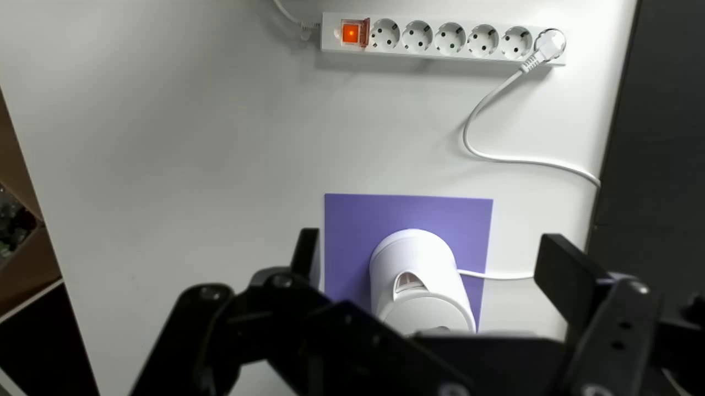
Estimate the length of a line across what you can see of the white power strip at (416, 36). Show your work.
True size ≈ 27.8 cm
Endpoints: (321, 31), (533, 44)
Size in the image = sqrt((533 - 321)^2 + (44 - 31)^2) = 212 px
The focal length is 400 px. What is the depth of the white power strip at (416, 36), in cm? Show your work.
Distance from the camera = focal length * true size / size in the image = 400 * 27.8 / 212 = 52.5 cm
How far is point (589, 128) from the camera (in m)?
0.578
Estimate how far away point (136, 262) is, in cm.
68.0
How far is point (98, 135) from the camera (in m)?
0.620
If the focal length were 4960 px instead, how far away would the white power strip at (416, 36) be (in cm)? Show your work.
Distance from the camera = focal length * true size / size in the image = 4960 * 27.8 / 212 = 650.4 cm
